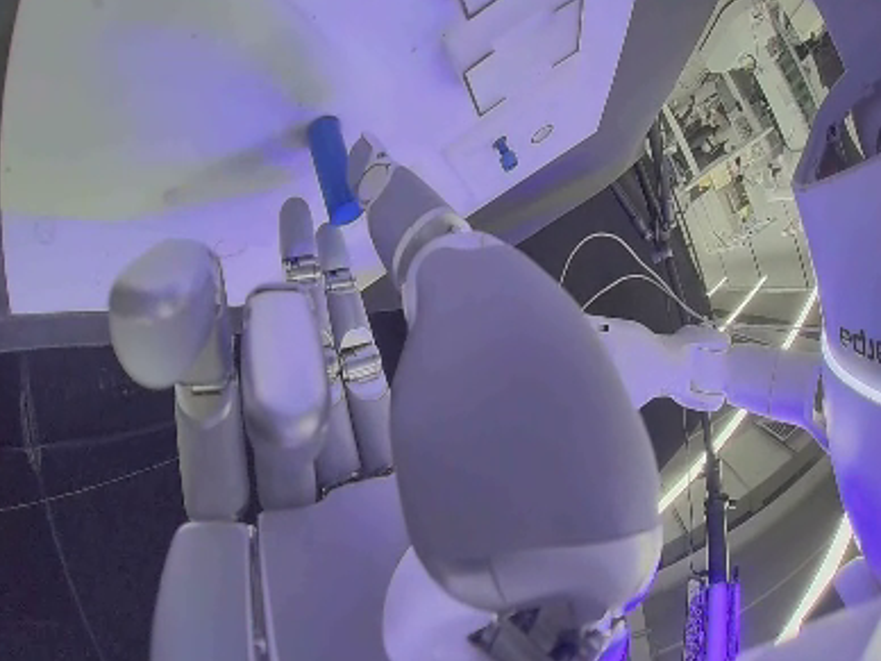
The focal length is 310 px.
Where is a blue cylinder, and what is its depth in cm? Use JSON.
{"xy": [325, 139], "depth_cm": 12.5}
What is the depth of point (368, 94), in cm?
14.0
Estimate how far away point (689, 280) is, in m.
1.046
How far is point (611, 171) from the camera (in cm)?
52.0
